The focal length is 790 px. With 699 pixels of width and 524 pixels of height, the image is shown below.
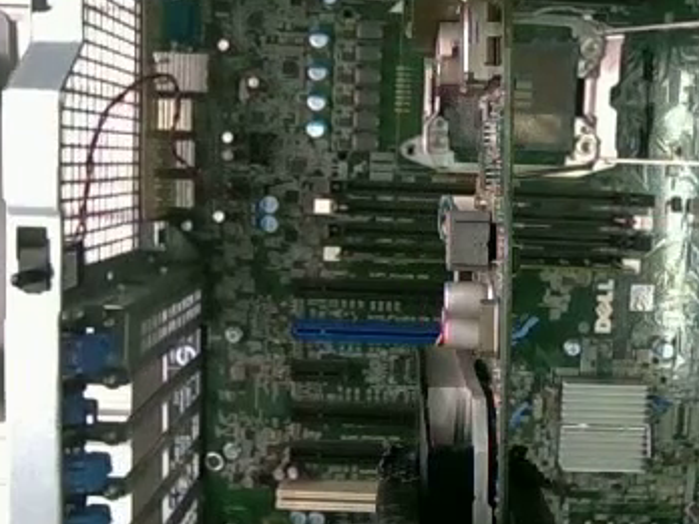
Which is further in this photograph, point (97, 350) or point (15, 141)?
point (97, 350)

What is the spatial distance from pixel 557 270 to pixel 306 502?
6.52 inches

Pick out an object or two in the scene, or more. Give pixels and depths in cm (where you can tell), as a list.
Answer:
- gpu (475, 294)
- motherboard (665, 314): 37.3 cm

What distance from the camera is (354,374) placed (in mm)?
389

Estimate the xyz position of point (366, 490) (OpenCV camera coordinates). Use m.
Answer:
(0.009, 0.110, 0.386)

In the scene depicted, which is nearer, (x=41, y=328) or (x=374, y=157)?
(x=41, y=328)

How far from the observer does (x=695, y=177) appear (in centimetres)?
36.4

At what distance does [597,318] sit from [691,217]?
6.6 centimetres

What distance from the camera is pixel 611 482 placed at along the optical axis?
38.5 cm

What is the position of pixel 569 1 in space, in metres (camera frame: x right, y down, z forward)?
(0.102, -0.122, 0.356)

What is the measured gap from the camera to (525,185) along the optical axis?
0.371 metres

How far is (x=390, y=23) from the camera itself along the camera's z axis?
36.7 cm

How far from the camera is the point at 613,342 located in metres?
0.377

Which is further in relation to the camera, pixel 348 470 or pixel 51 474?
pixel 348 470

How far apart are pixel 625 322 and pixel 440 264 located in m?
0.095

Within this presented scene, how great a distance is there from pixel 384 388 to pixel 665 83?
0.199 metres

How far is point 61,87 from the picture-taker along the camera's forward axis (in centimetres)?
23.4

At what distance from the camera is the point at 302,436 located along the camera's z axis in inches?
15.57
